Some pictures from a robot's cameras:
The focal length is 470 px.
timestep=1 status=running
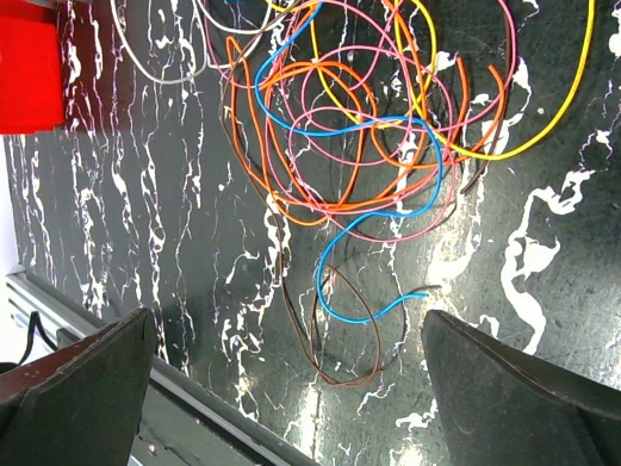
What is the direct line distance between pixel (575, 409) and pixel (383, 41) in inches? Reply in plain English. 8.2 inches or so.
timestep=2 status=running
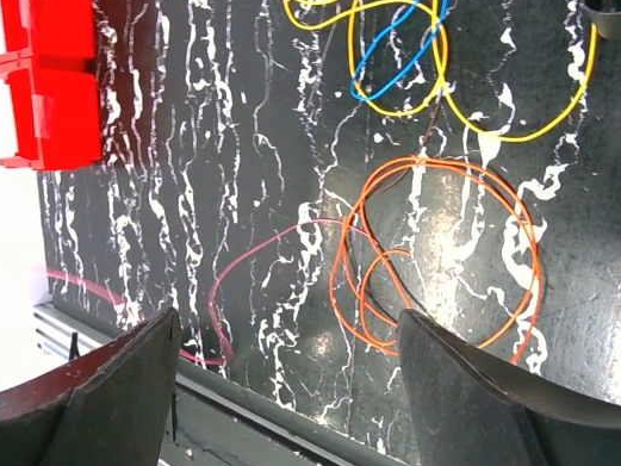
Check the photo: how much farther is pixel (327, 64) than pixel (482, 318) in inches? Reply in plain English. 1.9 inches, approximately.
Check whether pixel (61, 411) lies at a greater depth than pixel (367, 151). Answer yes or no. No.
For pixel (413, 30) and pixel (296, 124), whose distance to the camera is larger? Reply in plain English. My answer is pixel (296, 124).
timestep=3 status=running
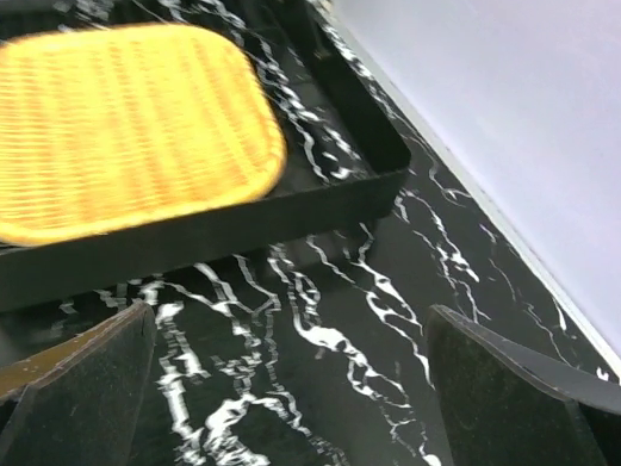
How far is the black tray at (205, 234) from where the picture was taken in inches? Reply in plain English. Depth: 10.9 inches.
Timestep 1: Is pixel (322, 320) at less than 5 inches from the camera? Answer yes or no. No.
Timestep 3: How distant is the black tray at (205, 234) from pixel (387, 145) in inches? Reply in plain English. The distance is about 6.0 inches.
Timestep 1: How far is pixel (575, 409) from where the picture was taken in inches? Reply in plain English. I'd estimate 2.8 inches.
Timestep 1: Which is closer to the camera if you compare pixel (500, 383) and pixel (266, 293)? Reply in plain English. Pixel (500, 383), it seems.
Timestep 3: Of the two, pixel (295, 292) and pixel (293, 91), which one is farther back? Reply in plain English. Pixel (293, 91), by depth.
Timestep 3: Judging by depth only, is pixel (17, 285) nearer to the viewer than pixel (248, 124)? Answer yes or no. Yes.
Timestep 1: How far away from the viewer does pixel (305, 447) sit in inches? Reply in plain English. 14.1 inches from the camera.
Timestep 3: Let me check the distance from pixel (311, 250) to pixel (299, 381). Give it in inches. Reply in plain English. approx 4.0 inches
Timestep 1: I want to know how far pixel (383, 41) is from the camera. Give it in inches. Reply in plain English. It's roughly 9.4 inches from the lens.
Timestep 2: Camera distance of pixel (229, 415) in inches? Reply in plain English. Around 19.7 inches.
